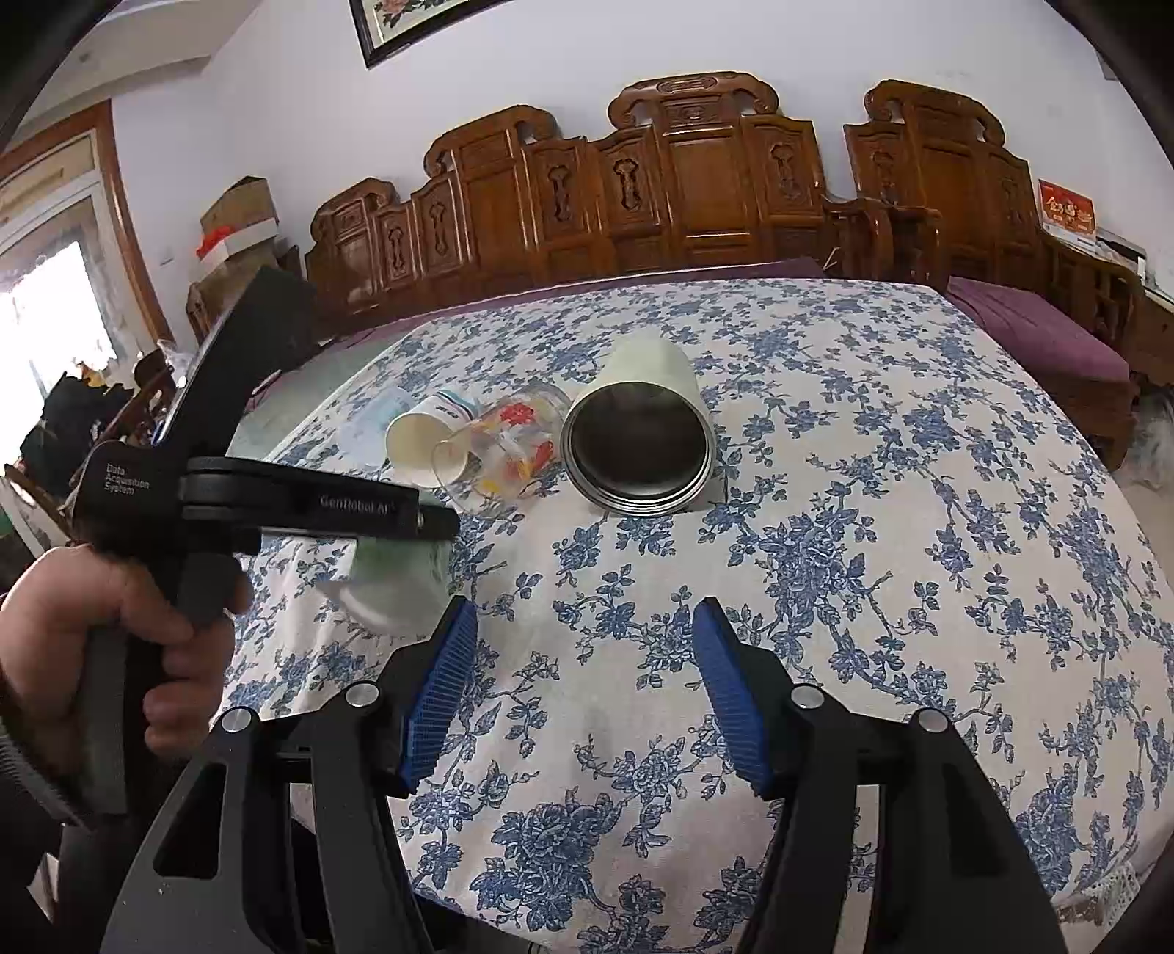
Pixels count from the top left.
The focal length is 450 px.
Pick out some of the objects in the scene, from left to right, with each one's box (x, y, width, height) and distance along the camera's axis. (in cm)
1. carved wooden sofa: [306, 72, 636, 259]; 105.7 cm
2. white paper cup: [385, 390, 92, 98]; 34.5 cm
3. clear glass cup: [432, 382, 138, 137]; 34.1 cm
4. white metal canister: [560, 331, 157, 186]; 29.4 cm
5. wooden armchair: [588, 72, 311, 208]; 105.1 cm

